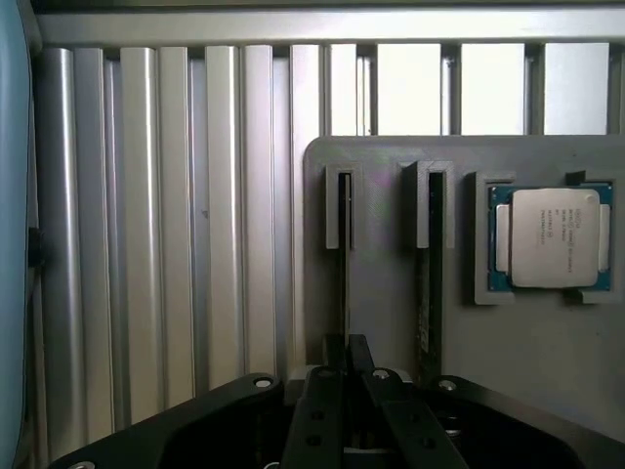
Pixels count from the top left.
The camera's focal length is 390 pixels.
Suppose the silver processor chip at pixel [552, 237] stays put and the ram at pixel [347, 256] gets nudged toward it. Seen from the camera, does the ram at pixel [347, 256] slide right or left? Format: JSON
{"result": "right"}

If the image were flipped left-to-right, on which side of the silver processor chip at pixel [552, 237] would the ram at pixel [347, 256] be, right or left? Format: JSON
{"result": "right"}

